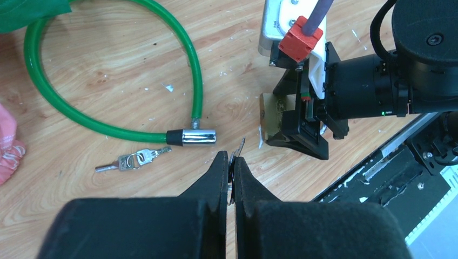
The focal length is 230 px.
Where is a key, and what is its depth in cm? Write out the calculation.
Position in the image: (148, 154)
Endpoints: (137, 159), (170, 147)
Span in the image = √((170 − 137)² + (159 − 147)²) = 35 px
Physical span ≈ 4.0 cm
Depth = focal length × physical span / span in the image = 230 × 4.0 / 35 = 26.3 cm
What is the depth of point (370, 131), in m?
0.364
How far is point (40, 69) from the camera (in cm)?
26.3
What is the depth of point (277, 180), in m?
0.310
